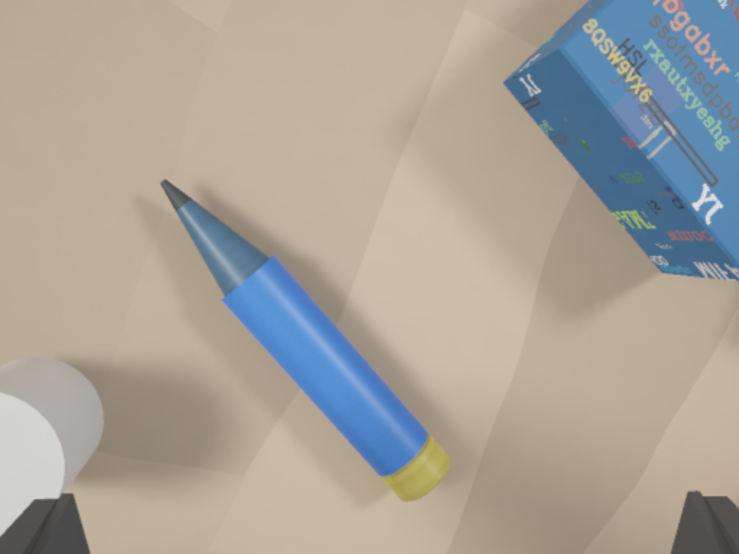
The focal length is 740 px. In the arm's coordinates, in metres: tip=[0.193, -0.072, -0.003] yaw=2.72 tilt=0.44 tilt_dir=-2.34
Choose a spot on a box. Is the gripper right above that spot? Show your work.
Box: at (722, 87)
Spot straight below the gripper: (333, 410)
Gap right in the image ≈ 0.091 m
Gap up in the image ≈ 0.080 m
Image right, in the arm's axes = (cos(yaw), sin(yaw)) = (cos(2.72), sin(2.72)) = (-0.912, 0.409)
Image up, in the arm's axes = (-sin(yaw), cos(yaw)) = (-0.409, -0.912)
Move = gap right × image right + gap up × image up = 0.091 × (-0.912, 0.409) + 0.080 × (-0.409, -0.912) = (-0.116, -0.036) m
Goal = tip + move = (0.193, -0.072) + (-0.116, -0.036) = (0.077, -0.108) m
Distance to move = √((-0.116)² + (-0.036)²) = 0.121 m
Lined up (within 0.02 m)? 0.121 ≥ 0.02, so no
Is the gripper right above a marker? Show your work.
Marker: at (315, 355)
Spot straight below the gripper: (333, 410)
Gap right in the image ≈ -0.004 m
Gap up in the image ≈ 0.015 m
Image right, in the arm's axes = (cos(yaw), sin(yaw)) = (cos(2.72), sin(2.72)) = (-0.912, 0.409)
Image up, in the arm's axes = (-sin(yaw), cos(yaw)) = (-0.409, -0.912)
Move = gap right × image right + gap up × image up = -0.004 × (-0.912, 0.409) + 0.015 × (-0.409, -0.912) = (-0.002, -0.015) m
Goal = tip + move = (0.193, -0.072) + (-0.002, -0.015) = (0.191, -0.087) m
Distance to move = √((-0.002)² + (-0.015)²) = 0.015 m
Lined up (within 0.02 m)? 0.015 < 0.02, so yes
